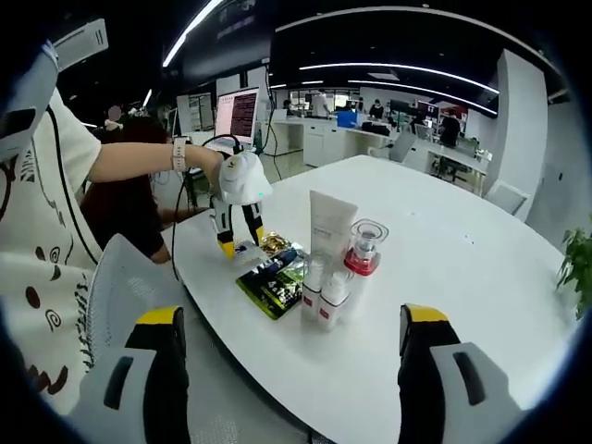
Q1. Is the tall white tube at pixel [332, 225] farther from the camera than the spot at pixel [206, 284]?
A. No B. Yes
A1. A.

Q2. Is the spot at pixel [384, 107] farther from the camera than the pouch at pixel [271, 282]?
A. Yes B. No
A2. A.

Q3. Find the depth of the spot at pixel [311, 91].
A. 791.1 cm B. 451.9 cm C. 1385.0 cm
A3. B.

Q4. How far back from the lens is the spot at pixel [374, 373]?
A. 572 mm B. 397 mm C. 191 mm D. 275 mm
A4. C.

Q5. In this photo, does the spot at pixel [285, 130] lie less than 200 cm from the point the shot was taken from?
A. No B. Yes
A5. A.

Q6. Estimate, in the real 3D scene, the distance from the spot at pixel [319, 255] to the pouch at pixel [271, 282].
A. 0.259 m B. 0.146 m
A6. B.

